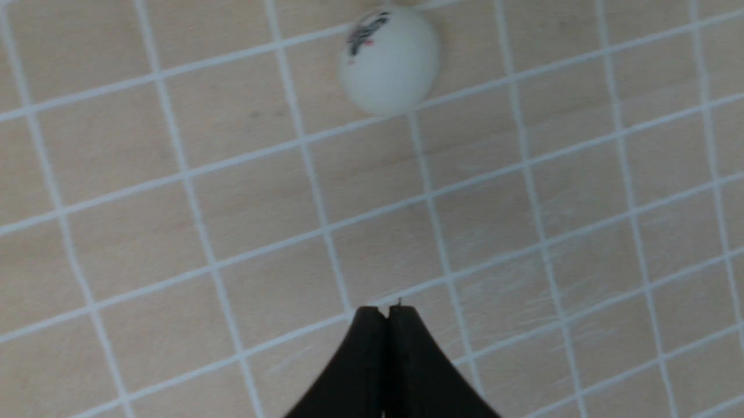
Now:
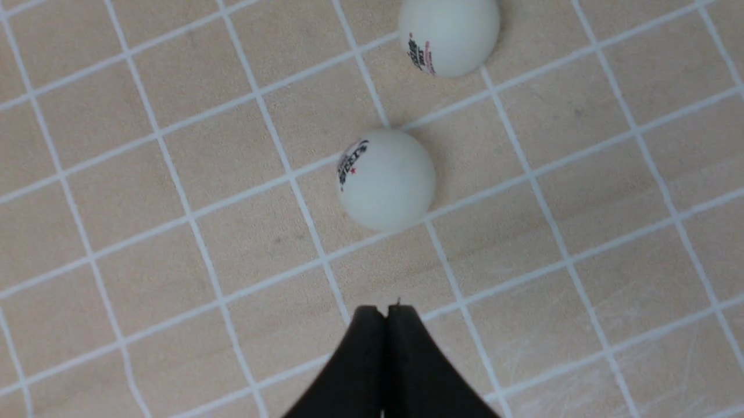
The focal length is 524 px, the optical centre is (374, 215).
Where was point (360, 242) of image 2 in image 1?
[341, 127]
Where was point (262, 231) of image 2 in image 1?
[236, 103]
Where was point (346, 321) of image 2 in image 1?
[320, 205]
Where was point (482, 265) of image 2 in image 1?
[454, 160]
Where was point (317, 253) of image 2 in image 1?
[295, 133]
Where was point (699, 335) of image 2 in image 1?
[616, 235]
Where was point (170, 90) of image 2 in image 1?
out of view
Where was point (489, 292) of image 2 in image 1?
[457, 186]
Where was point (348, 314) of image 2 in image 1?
[322, 198]
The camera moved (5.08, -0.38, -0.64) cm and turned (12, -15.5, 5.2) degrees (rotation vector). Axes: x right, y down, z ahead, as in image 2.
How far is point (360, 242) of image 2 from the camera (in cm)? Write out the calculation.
Match in image 1: (341, 127)
Lens distortion: small
With the camera's turn undone = (341, 127) rotated by (-12, 15.5, -5.2) degrees = (481, 234)
Parallax in x = 481 - 360 = 121 px
Pixels from centre = 481 - 374 = 107 px
Depth = (focal length · move right - pixels from centre · move ahead) / parallax = (524 · 5.08 - 107 · (-0.64)) / 121 = (2661.92 - (-68.48)) / 121 = 2730.4 / 121 = 22.6 cm
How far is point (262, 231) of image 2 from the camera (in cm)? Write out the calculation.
Match in image 1: (236, 103)
Lens distortion: small
With the camera's turn undone = (236, 103) rotated by (-12, 15.5, -5.2) degrees = (378, 223)
Parallax in x = 378 - 262 = 116 px
Pixels from centre = 378 - 374 = 4 px
Depth = (focal length · move right - pixels from centre · move ahead) / parallax = (524 · 5.08 - 4 · (-0.64)) / 116 = (2661.92 - (-2.56)) / 116 = 2664.48 / 116 = 23.0 cm
